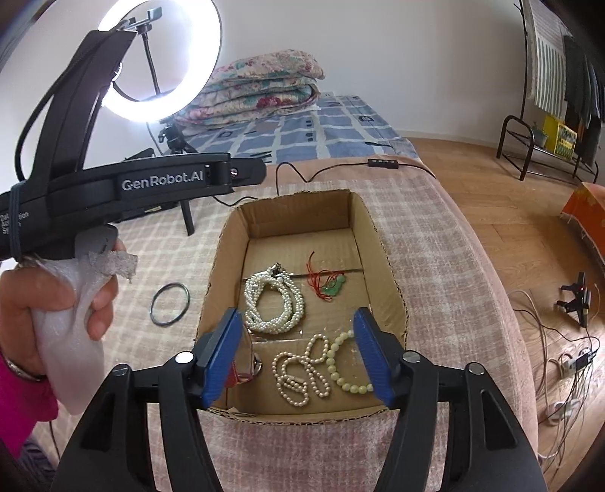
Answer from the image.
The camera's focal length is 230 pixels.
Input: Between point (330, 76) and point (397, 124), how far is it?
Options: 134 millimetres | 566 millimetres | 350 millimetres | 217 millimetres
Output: 566 millimetres
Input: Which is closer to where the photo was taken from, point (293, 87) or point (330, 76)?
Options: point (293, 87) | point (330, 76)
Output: point (293, 87)
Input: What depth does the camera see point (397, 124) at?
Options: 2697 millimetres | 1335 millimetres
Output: 1335 millimetres
